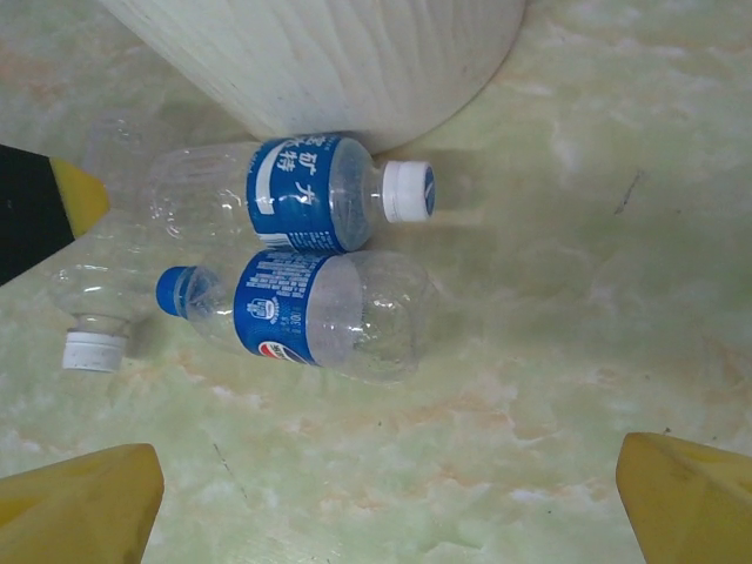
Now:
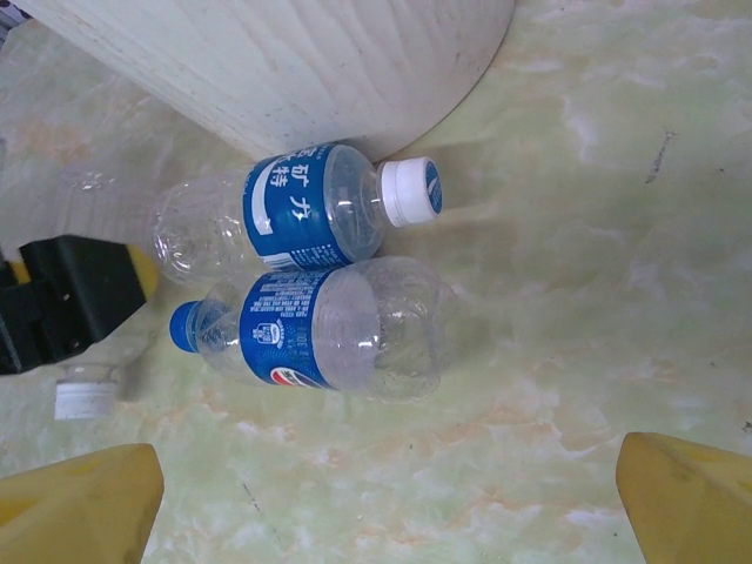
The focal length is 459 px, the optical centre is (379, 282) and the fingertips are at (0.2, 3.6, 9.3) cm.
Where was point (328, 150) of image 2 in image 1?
[336, 142]
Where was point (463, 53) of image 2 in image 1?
[469, 67]
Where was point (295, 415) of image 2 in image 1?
[272, 385]
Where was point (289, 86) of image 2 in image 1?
[307, 76]
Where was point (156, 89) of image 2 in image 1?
[169, 53]
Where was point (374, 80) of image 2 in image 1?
[386, 82]
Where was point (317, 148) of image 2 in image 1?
[325, 138]
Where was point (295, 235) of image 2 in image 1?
[296, 219]
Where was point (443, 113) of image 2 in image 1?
[442, 118]
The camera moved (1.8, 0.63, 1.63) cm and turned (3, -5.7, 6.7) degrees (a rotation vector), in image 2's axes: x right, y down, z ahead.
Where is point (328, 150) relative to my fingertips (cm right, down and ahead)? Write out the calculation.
In image 1: (336, 142)
Lens distortion: small
Corrected for the turn = (336, 142) rotated by (-3, 5.7, -6.7) degrees = (368, 172)
Disparity in x = 368 − 328 = 40 px
Pixels from centre = 368 − 379 = -11 px
Depth = (focal length × move right − pixels from centre × move ahead) ÷ disparity = (459 × 1.8 − (-11) × 1.63) ÷ 40 = (826.2 − (-17.93)) ÷ 40 = 844.13 ÷ 40 = 21.1 cm
Right of the camera = (x − centre x) × depth ÷ focal length = (328 − 379) × 21.1 ÷ 459 = -2.3 cm
Down from the camera = (y − centre y) × depth ÷ focal length = (150 − 282) × 21.1 ÷ 459 = -6.1 cm
From the fingertips = (right, down, depth) − fingertips = (-2.3, -6.1, 21.1) − (0.2, 3.6, 9.3) = (-2.5, -9.7, 11.8) cm
Between the fingers? no
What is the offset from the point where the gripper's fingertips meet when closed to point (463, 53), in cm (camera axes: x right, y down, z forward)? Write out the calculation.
In image 1: (469, 67)
Lens distortion: small
Corrected for the turn = (469, 67) rotated by (-3, 5.7, -6.7) degrees = (490, 80)
Disparity in x = 490 − 463 = 27 px
Pixels from centre = 490 − 379 = 111 px
Depth = (focal length × move right − pixels from centre × move ahead) ÷ disparity = (459 × 1.8 − 111 × 1.63) ÷ 27 = (826.2 − 180.93) ÷ 27 = 645.27 ÷ 27 = 23.9 cm
Right of the camera ≈ 4.4 cm
Down from the camera ≈ -12.1 cm
From the fingertips = (right, down, depth) − fingertips = (4.4, -12.1, 23.9) − (0.2, 3.6, 9.3) = (4.2, -15.7, 14.6) cm
Between the fingers? no
